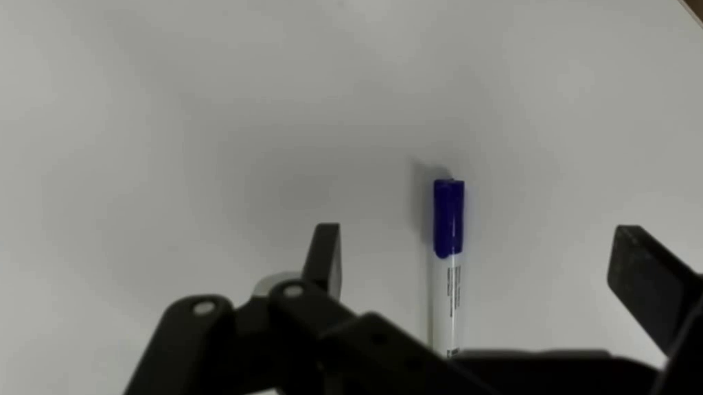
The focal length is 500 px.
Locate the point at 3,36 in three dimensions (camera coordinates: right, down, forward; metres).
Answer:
(-0.163, -0.076, 0.246)

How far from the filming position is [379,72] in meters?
0.250

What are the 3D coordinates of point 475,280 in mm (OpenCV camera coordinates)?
(70, 46, 280)

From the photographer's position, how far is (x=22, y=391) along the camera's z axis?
296 mm

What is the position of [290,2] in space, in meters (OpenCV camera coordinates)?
(-0.029, -0.094, 0.242)

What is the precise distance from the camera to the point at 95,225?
27.1 centimetres

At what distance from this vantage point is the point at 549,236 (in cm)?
27.3

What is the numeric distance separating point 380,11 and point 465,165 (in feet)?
0.294

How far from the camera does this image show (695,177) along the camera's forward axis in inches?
10.41

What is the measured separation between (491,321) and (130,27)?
243 millimetres

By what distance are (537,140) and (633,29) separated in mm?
73

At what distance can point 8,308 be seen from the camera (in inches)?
11.14

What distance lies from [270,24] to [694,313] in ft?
0.694

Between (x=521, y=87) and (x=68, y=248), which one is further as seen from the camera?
(x=68, y=248)

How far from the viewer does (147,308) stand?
283 mm

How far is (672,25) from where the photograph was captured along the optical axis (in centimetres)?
24.3

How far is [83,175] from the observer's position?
26.4 centimetres

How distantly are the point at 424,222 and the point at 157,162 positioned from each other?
0.464 ft

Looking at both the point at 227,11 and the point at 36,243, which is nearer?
the point at 227,11

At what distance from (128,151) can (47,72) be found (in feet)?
0.168
